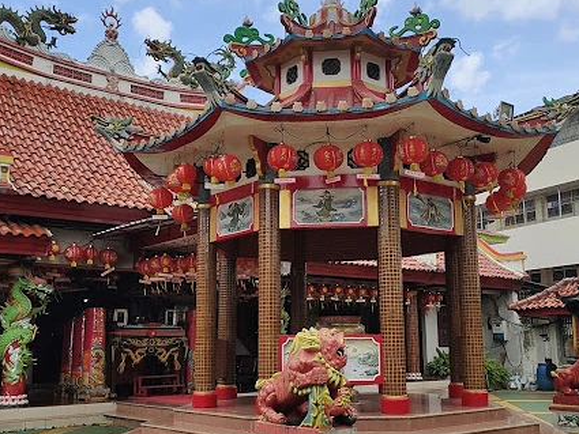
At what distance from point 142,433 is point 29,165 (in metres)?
7.51

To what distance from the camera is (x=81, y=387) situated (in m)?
14.3

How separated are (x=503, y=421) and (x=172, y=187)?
21.2 feet

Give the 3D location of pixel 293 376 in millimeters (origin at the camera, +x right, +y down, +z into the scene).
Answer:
(45, 1723, 6744)

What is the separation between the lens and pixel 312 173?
9.71m

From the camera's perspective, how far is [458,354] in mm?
10678

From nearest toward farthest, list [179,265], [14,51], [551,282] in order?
[179,265] → [14,51] → [551,282]

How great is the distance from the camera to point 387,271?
8.97 m

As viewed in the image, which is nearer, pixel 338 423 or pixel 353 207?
pixel 338 423

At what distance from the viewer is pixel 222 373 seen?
1126cm

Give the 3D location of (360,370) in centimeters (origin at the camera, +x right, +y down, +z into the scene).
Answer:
(101, 220, 889)

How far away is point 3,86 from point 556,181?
24359 mm

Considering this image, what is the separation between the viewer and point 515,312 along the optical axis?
855 inches

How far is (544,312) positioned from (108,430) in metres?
14.7

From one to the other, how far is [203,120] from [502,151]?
17.1ft

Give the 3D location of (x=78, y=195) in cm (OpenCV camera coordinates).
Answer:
(-462, -47, 1396)

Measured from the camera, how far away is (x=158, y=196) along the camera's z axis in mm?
11354

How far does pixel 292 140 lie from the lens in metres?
9.88

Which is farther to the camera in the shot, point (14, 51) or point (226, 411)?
point (14, 51)

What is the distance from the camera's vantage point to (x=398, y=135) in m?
9.45

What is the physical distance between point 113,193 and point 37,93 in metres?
4.71

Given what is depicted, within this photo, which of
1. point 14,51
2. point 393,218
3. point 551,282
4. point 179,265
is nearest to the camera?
point 393,218
